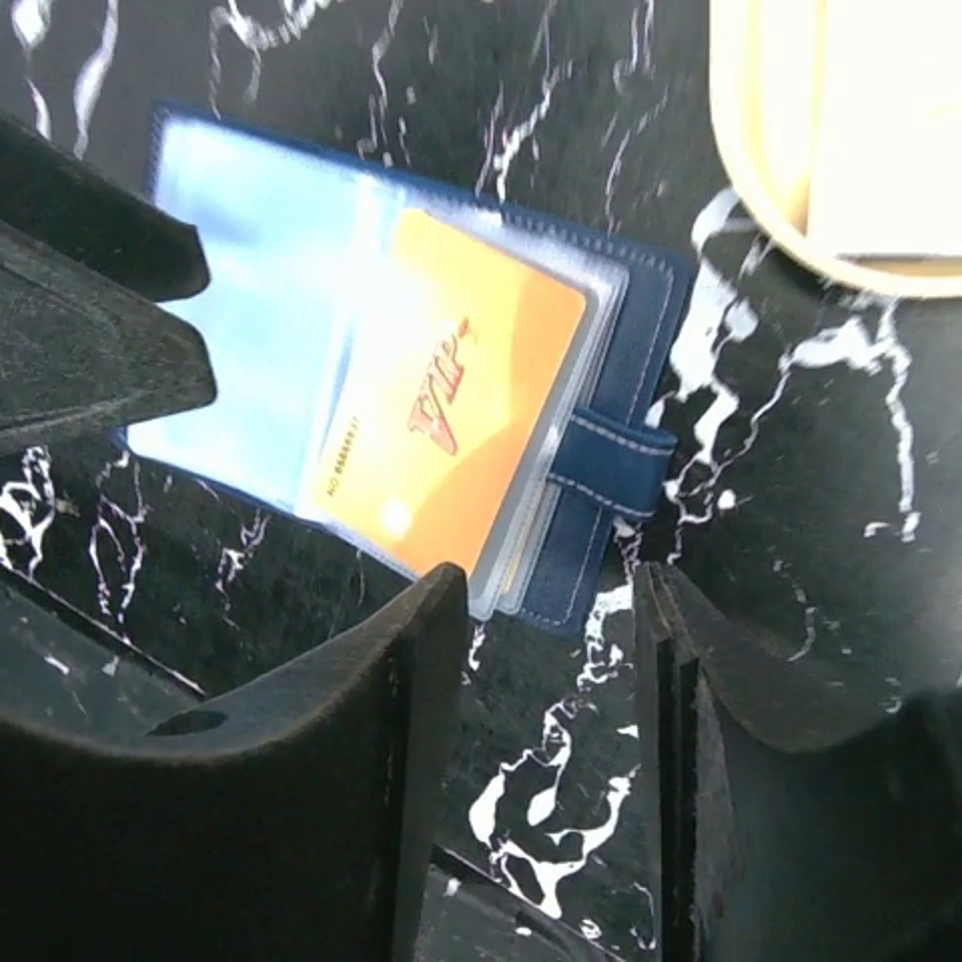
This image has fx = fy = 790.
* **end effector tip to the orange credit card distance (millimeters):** 70
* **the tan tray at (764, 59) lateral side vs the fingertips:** right
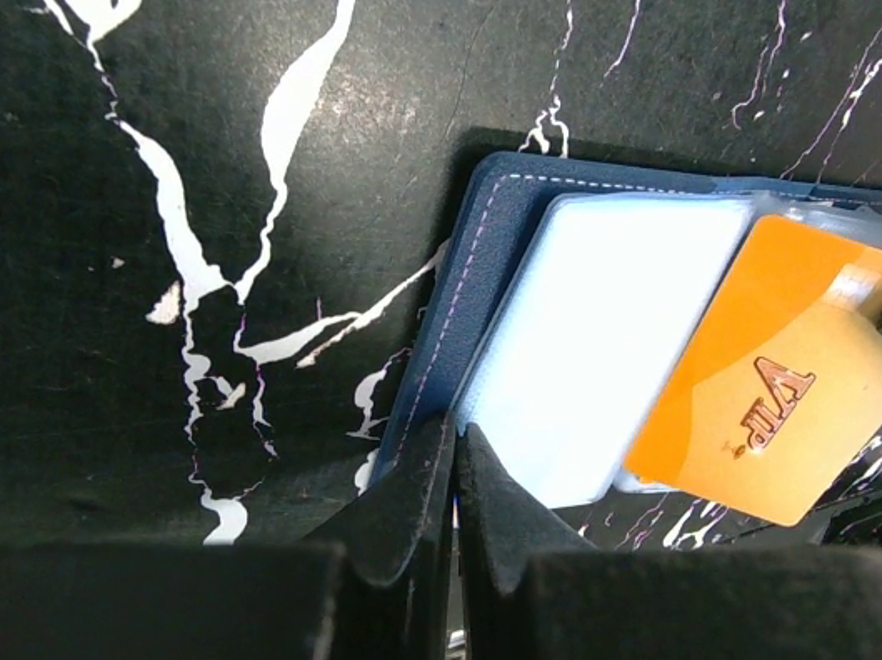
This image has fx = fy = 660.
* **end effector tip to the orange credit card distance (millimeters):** 89
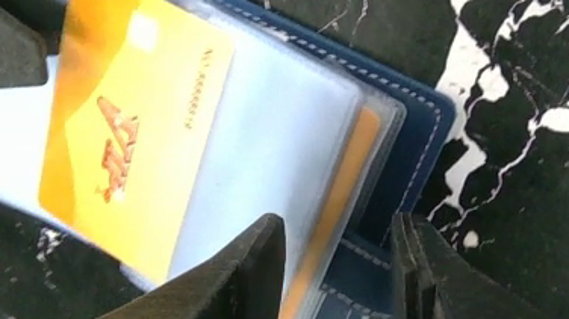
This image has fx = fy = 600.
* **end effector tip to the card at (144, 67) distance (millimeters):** 71
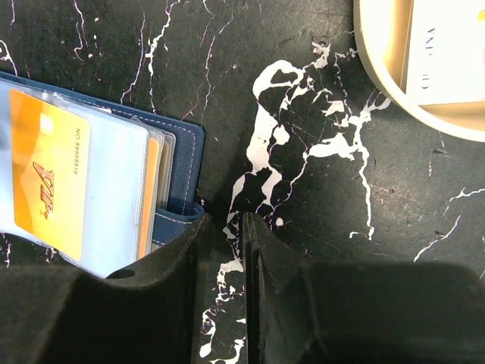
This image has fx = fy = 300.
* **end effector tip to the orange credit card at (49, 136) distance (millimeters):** 99
